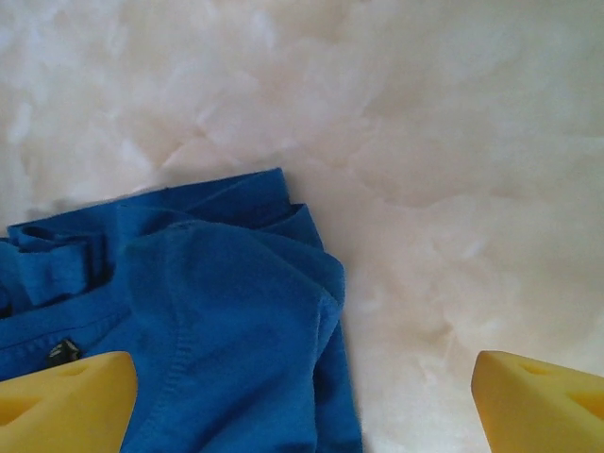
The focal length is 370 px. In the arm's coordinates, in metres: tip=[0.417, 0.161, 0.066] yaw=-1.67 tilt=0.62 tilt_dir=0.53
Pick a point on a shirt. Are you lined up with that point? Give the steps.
Shirt: pixel (189, 311)
Going straight down, the gripper lands at: (356, 328)
Error right in the picture ≈ -0.046 m
Error up in the picture ≈ 0.009 m
Picture right, in the arm's axes = (cos(yaw), sin(yaw)) = (cos(-1.67), sin(-1.67)) = (-0.099, -0.995)
Picture up, in the arm's axes = (-sin(yaw), cos(yaw)) = (0.995, -0.099)
Move = error right · picture right + error up · picture up = -0.046 · (-0.099, -0.995) + 0.009 · (0.995, -0.099) = (0.014, 0.045) m
Goal = tip + move = (0.417, 0.161) + (0.014, 0.045) = (0.431, 0.206) m
Length of the move = √(0.014² + 0.045²) = 0.047 m
Lined up (within 0.02 m)? 0.047 ≥ 0.02, so no
